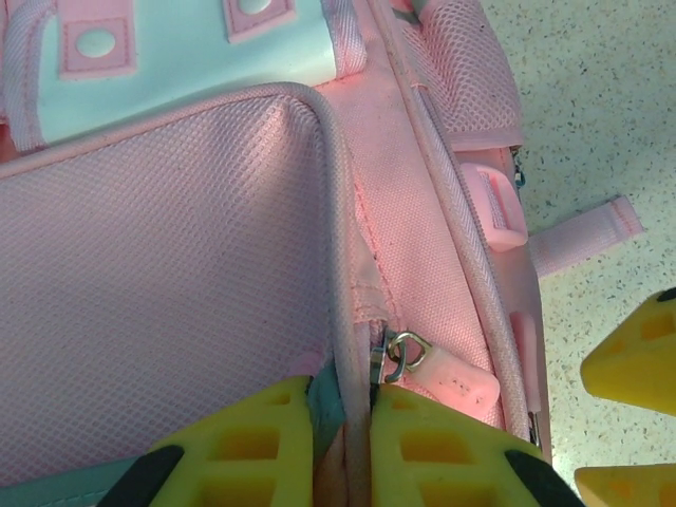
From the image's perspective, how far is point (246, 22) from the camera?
0.147 m

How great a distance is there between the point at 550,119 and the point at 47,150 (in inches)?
10.79

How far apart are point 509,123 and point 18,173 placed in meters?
0.181

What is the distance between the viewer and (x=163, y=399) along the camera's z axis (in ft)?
0.384

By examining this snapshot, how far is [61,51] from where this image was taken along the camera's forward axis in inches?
5.61

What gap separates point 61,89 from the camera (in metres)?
0.139

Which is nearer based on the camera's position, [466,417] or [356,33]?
[466,417]

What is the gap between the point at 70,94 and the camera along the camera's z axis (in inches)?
5.47

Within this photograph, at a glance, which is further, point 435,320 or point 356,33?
point 356,33

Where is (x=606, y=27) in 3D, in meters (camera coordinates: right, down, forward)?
(0.188, -0.157, 0.285)

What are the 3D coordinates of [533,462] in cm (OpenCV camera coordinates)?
(2.8, 3.0, 5.9)

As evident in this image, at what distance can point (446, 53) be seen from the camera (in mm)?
167

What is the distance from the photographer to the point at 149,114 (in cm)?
13.7

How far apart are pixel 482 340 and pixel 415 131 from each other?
7.1 centimetres

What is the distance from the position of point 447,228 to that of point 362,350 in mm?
53

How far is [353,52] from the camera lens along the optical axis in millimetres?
143

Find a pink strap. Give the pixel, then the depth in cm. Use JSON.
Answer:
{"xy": [586, 235], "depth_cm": 25.1}

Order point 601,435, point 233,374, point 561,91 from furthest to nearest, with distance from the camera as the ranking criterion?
point 561,91 > point 601,435 > point 233,374
